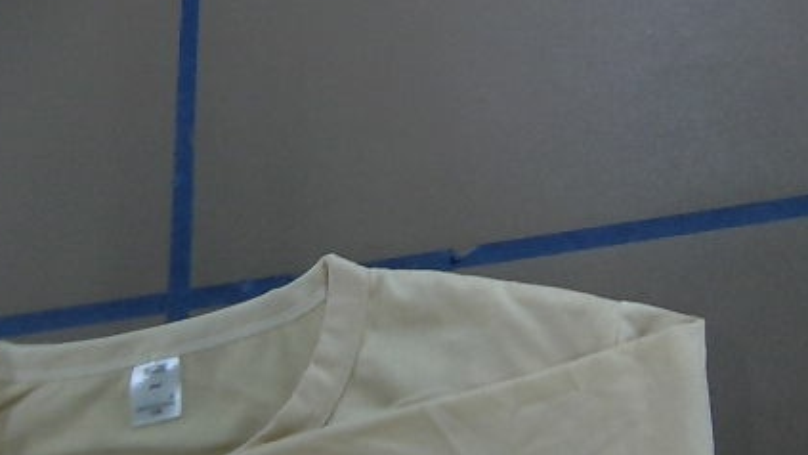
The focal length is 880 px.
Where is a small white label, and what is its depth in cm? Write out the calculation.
Location: (157, 379)
Endpoints: (155, 362), (155, 423)
Size in pixels = 423 - 362 = 61 px
Physical size ≈ 2.5 cm
Depth = focal length * physical size / size in pixels = 880 * 2.5 / 61 = 36.1 cm
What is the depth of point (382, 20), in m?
0.47
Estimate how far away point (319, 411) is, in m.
0.37
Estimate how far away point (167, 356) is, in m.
0.39
